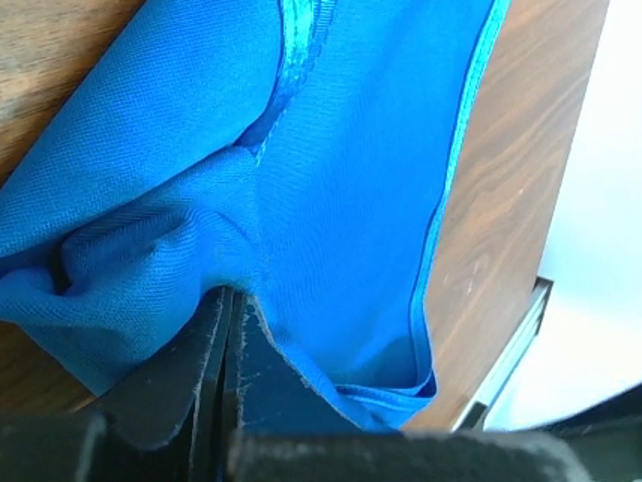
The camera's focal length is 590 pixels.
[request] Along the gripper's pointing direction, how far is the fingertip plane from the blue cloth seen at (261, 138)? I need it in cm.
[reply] About 3.1 cm, forward only.
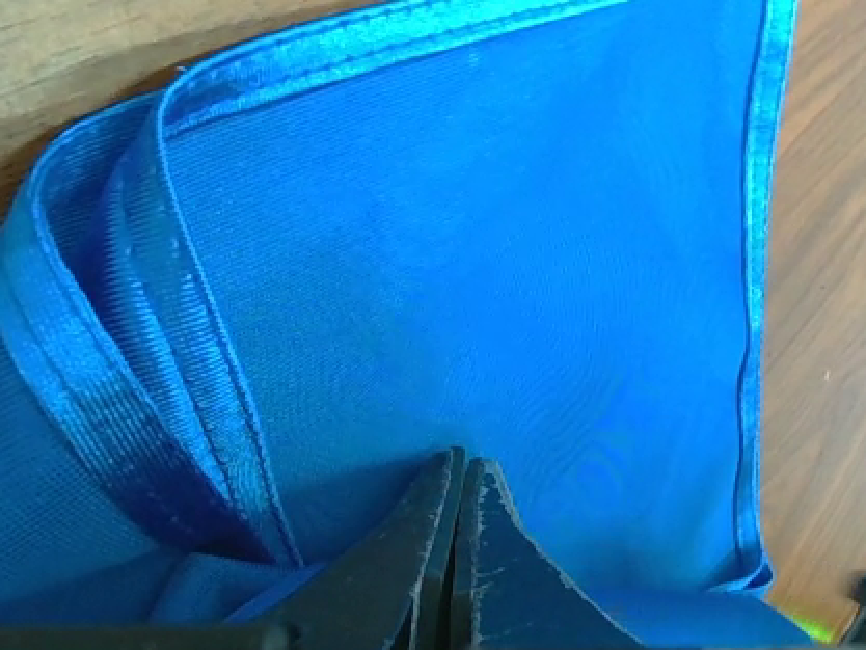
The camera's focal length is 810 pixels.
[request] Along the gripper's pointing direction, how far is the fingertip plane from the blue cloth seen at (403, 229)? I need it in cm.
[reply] About 2.2 cm, forward only.
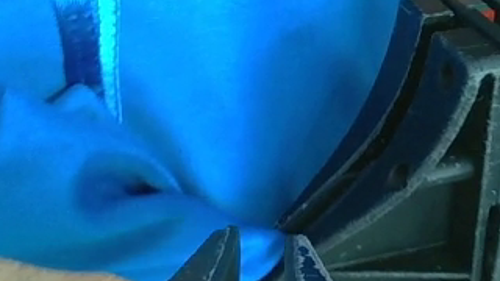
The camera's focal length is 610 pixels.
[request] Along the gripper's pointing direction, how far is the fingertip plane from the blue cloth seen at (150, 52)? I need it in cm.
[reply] About 5.9 cm, forward only.
